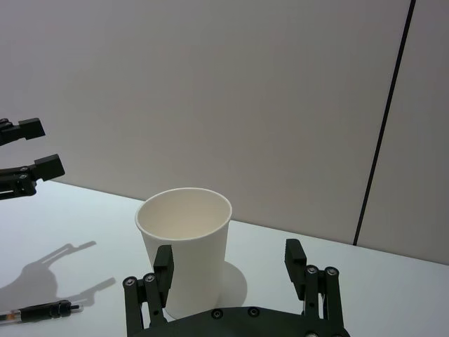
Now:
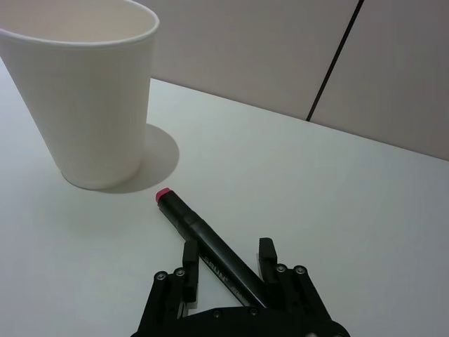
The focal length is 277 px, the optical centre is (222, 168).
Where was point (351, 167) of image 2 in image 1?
[401, 291]
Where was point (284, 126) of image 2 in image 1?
[332, 253]
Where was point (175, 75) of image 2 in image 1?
[238, 214]
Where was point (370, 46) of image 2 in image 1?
[392, 187]
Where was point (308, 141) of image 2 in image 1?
[356, 267]
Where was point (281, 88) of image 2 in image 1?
[325, 220]
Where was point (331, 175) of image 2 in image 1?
[382, 300]
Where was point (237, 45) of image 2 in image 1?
[285, 192]
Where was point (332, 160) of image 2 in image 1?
[381, 285]
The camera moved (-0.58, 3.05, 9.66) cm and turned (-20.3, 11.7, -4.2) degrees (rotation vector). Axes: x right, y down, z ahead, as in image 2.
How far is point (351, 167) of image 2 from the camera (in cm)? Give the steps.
Match in image 1: (401, 291)
Lens distortion: small
Corrected for the turn = (401, 291) rotated by (20.3, -11.7, 4.2) degrees = (314, 188)
Disparity in x = 314 - 351 = -37 px
Pixels from centre = 314 - 222 = 92 px
Depth = (focal length * move right - pixels from centre * move ahead) / disparity = (277 * (-0.58) - 92 * 9.66) / (-37) = (-160.66 - 888.72) / (-37) = -1049.38 / (-37) = 28.4 cm
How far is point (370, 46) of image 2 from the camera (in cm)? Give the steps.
Match in image 1: (392, 187)
Lens distortion: small
Corrected for the turn = (392, 187) rotated by (20.3, -11.7, 4.2) degrees = (327, 99)
Disparity in y = 99 - 46 = 53 px
Pixels from centre = 99 - 168 = -69 px
Depth = (focal length * move down - pixels from centre * move ahead) / disparity = (277 * 3.05 - (-69) * 9.66) / 53 = (844.85 - (-666.54)) / 53 = 1511.39 / 53 = 28.5 cm
